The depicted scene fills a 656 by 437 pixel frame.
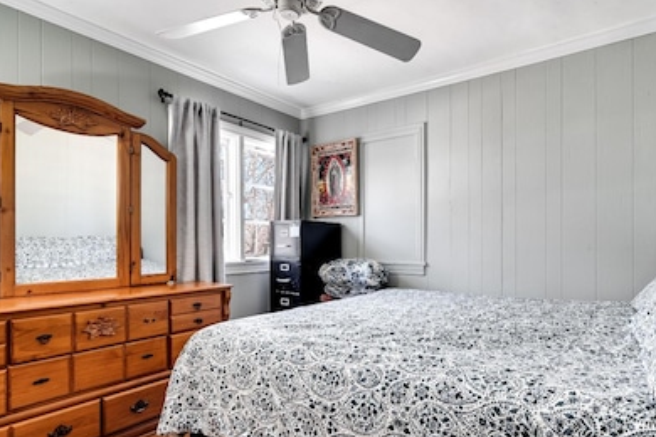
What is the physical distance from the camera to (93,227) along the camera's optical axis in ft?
9.02

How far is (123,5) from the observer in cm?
271

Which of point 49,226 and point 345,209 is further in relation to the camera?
point 345,209

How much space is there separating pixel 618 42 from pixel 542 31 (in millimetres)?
545

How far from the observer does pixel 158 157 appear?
122 inches

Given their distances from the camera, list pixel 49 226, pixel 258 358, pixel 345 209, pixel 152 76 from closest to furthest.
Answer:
pixel 258 358
pixel 49 226
pixel 152 76
pixel 345 209

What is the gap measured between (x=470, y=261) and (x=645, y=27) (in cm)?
204

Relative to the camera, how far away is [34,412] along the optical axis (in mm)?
2086

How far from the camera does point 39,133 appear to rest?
8.48ft

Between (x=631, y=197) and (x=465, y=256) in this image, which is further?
(x=465, y=256)

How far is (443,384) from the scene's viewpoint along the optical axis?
1.17m

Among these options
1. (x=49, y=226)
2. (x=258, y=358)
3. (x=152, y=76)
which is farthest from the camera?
(x=152, y=76)

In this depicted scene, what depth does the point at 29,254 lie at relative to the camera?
8.15ft

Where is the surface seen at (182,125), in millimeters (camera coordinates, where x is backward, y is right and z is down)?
(-3349, -1123, -729)

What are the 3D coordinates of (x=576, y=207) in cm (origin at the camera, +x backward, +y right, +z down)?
(-280, 187, -8)

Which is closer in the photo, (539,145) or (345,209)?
(539,145)

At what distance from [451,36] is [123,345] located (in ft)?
9.72

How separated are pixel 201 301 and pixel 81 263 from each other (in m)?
0.75

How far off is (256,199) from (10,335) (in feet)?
7.74

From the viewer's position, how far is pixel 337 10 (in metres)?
2.01

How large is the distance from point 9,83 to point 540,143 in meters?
3.55

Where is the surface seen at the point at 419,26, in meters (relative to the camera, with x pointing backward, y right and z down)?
(-2.75, 0.65, -1.31)

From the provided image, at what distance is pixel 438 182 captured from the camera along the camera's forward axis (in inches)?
140
